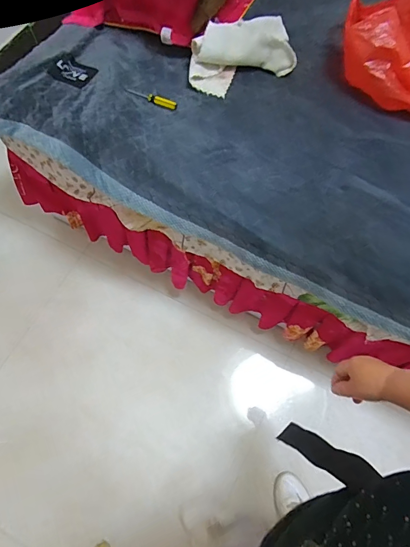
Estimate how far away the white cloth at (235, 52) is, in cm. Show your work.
Opposite edges: (190, 60), (297, 60)
True span across the view ≈ 27.1 cm
Span in the image = 297 − 190 = 107 px
Focal length ≈ 370 px
Distance = focal length × true span ÷ span in the image = 370 × 27.1 ÷ 107 = 93.7 cm
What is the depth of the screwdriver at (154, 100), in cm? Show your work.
Opposite edges: (127, 89), (176, 108)
True span across the view ≈ 13.1 cm
Span in the image = √((176 − 127)² + (108 − 89)²) = 53 px
Distance = focal length × true span ÷ span in the image = 370 × 13.1 ÷ 53 = 91.5 cm
